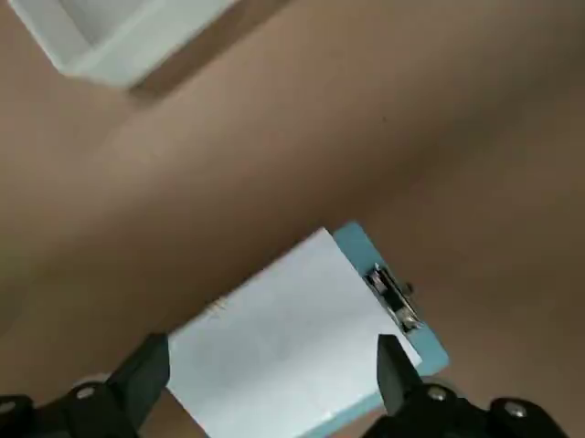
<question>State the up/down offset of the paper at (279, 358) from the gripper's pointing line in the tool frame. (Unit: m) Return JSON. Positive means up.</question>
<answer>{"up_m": -0.164}</answer>
